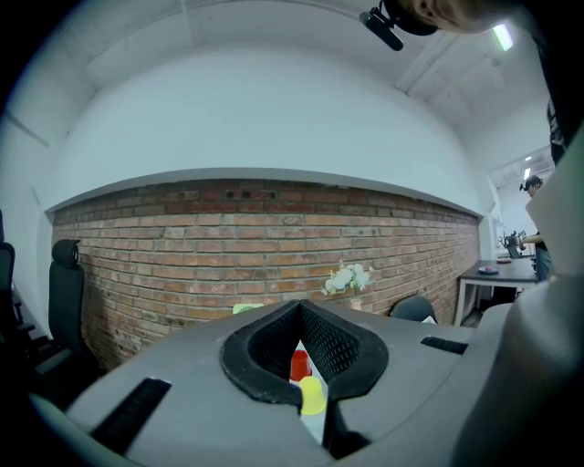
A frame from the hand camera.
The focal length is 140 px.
Prompt: i need the depth for the point at x=299, y=129
Give it in inches. Answer in a sentence.
Response: Looking through the camera, the point at x=299, y=129 is about 20.6 inches away.

Prompt: Distance to the point at x=367, y=168 exceeds distance to the point at x=324, y=351 by how much, in inches? Answer in a sentence.
Response: The front-to-back separation from the point at x=324, y=351 back to the point at x=367, y=168 is 19.3 inches.

Prompt: what is distance of the point at x=208, y=233 to the camera
Give it in inches. Answer in a sentence.
Response: As far as I can tell, the point at x=208, y=233 is 21.2 inches from the camera.

Prompt: What is the depth value of the point at x=328, y=119, in inches? Answer in a sentence.
Response: The point at x=328, y=119 appears at a camera distance of 22.1 inches.

Prompt: Where along the depth axis is the point at x=177, y=270, counting from the camera, in inches? Answer in a sentence.
Response: The point at x=177, y=270 lies at roughly 19.1 inches from the camera.

